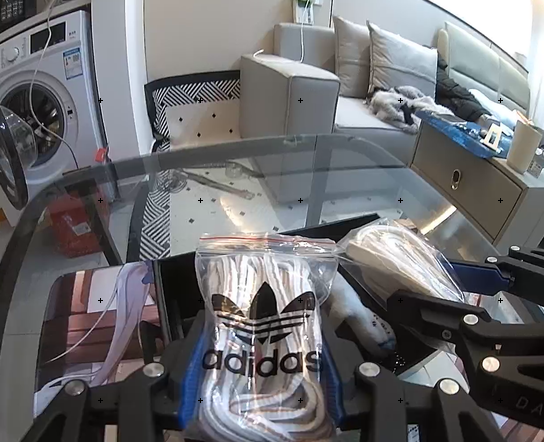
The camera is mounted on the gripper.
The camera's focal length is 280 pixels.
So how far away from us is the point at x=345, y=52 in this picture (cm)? The camera is separated from the point at x=345, y=52 by 122.0 centimeters.
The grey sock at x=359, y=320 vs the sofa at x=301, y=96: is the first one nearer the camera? yes
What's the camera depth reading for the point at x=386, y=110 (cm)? The point at x=386, y=110 has a depth from the camera of 101.7 centimeters.
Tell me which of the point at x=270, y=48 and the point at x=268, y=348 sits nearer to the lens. Looking at the point at x=270, y=48 and the point at x=268, y=348, the camera sits closer to the point at x=268, y=348.
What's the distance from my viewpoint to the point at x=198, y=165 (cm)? From where the picture was taken, the point at x=198, y=165 is about 47.1 centimeters away.
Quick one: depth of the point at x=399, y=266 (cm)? The camera sees the point at x=399, y=266 at a depth of 13.2 centimeters.
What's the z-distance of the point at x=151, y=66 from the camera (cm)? The estimated depth of the point at x=151, y=66 from the camera is 123.2 centimeters.
